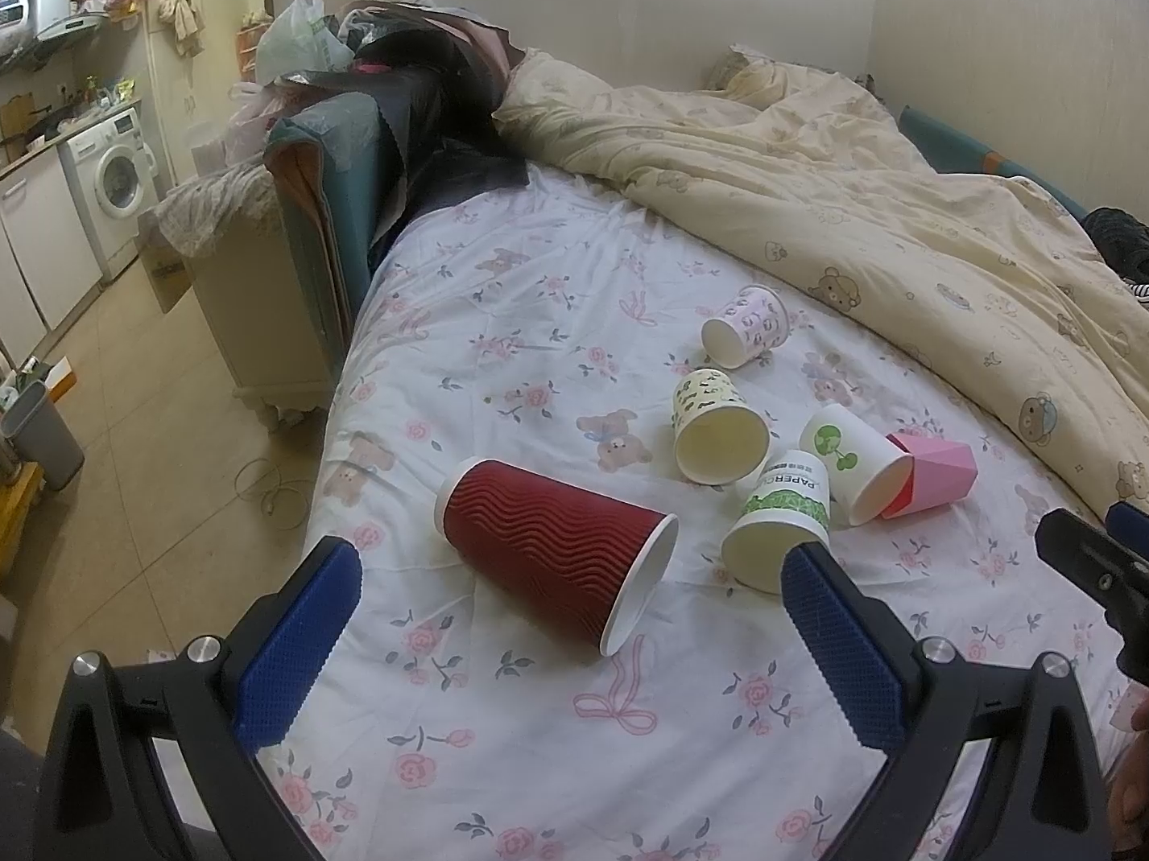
Query: If a torch held at the camera lights two identical objects, which ends up lit more strongly, the small pink-patterned cup at pixel column 749, row 328 or the red ribbed cup at pixel column 551, row 554?
Result: The red ribbed cup.
Query: If the red ribbed cup at pixel column 551, row 554 is pushed straight away from the small pink-patterned cup at pixel column 749, row 328, which way does the red ribbed cup at pixel column 551, row 554 slide in the image, right or left?
Result: Left.
Query: Which direction, right or left, would you tug the green leaf at pixel column 849, row 461 to get it nearer the middle of the image?
Result: Left.
Query: Which sits closer to the frame's right border: the red ribbed cup at pixel column 551, row 554 or the small pink-patterned cup at pixel column 749, row 328?
Result: The small pink-patterned cup.
Query: If something struck the pink faceted cup at pixel column 934, row 469 on its left as seen in the photo, would the pink faceted cup at pixel column 934, row 469 move toward the edge or the middle of the frame?
Result: The edge.
Query: Suppose the green leaf at pixel column 849, row 461 gets nudged to the left in the picture; would it end up more centred?
Result: Yes.
